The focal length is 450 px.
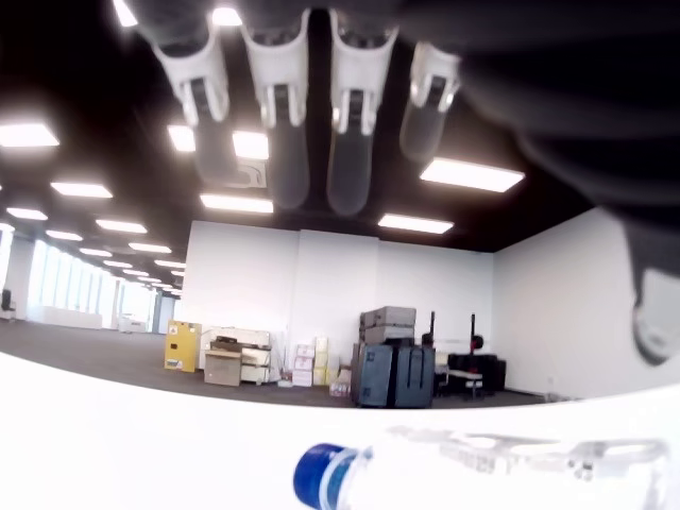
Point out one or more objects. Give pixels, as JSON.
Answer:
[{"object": "bottle", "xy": [499, 468]}]

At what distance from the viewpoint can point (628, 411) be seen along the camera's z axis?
1.871 ft

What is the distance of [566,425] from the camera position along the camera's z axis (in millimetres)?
541
